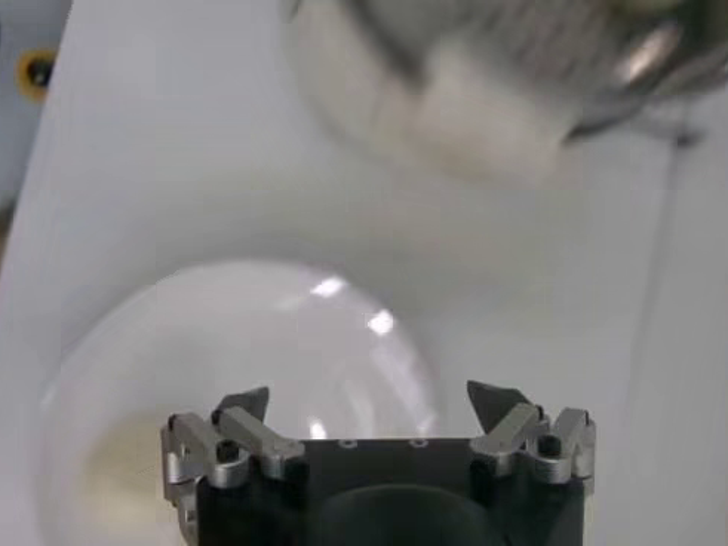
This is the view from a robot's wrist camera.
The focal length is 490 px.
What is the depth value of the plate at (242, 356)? approx. 39.1 cm
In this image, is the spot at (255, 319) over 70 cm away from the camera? no
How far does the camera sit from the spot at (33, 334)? approx. 35.3 cm
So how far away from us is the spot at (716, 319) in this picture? approx. 52.9 cm
